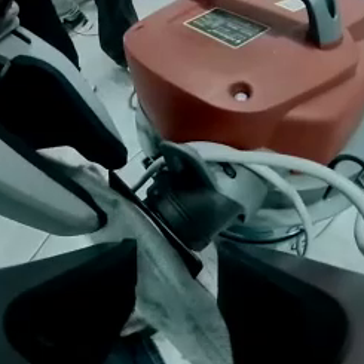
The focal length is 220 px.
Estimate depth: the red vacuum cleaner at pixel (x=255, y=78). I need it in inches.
4.8 inches
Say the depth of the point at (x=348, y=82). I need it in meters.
0.126 meters
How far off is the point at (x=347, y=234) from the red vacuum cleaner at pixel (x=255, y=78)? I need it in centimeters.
51.1 centimeters
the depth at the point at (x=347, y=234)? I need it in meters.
0.459 meters
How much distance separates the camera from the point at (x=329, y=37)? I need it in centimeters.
11.4 centimeters
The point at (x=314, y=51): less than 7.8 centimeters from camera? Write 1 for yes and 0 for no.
0
